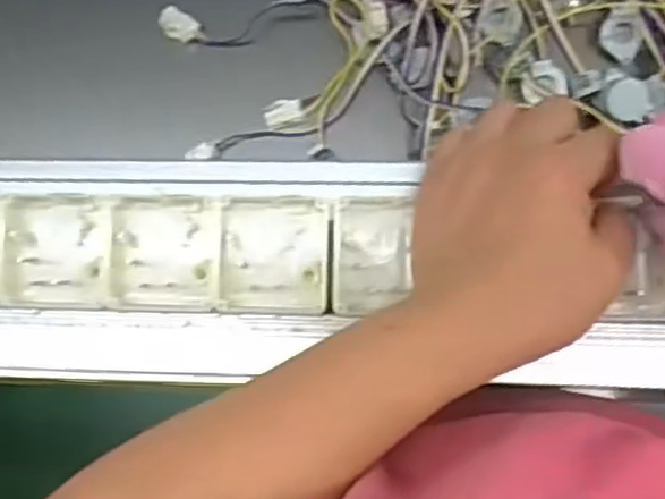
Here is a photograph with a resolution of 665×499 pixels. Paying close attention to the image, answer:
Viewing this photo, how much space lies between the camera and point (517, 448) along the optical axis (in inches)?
13.02

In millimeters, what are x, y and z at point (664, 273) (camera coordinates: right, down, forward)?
(145, 11, 358)

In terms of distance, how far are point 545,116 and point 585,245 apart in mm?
62

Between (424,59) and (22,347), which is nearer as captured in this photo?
(22,347)

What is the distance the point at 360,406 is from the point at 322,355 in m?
0.02

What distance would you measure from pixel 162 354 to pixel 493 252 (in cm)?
15.7

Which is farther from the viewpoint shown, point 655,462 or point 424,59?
point 424,59

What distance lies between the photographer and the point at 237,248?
36.9 cm

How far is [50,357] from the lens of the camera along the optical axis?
1.173 ft

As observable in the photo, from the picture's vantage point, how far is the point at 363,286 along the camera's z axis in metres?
0.37

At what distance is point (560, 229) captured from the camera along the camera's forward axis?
0.980 feet

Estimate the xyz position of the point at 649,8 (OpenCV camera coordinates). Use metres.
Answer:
(0.187, -0.142, 0.483)

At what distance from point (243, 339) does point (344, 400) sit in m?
0.08

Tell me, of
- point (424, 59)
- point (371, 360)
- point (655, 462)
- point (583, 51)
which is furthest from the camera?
point (583, 51)

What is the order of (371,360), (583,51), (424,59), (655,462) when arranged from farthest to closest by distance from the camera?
(583,51), (424,59), (655,462), (371,360)

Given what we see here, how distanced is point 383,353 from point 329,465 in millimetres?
46

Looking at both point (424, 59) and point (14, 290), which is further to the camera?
point (424, 59)

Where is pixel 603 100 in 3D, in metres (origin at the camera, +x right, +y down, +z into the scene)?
(0.159, -0.088, 0.479)

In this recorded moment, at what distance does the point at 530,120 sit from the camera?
13.01 inches

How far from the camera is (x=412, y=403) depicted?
0.29 meters

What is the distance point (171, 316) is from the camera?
1.165 feet

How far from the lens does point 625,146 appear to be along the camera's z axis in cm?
30.8

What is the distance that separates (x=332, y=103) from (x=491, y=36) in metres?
0.10
